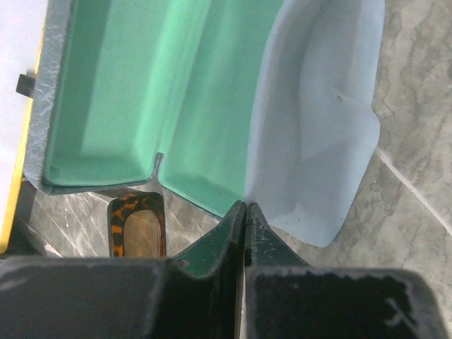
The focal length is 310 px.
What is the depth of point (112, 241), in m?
0.168
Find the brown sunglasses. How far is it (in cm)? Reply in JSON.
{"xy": [137, 225], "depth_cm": 18.5}
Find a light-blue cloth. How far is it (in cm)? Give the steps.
Pixel: (320, 134)
Endpoints: (254, 111), (379, 126)
Apparent size = √((379 − 254)² + (126 − 111)²) = 126 px
Actual size ≈ 6.2 cm
Depth = focal length × actual size ÷ apparent size = 310 × 6.2 ÷ 126 = 15.3 cm
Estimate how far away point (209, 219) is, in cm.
19.4
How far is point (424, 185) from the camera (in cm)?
14.2
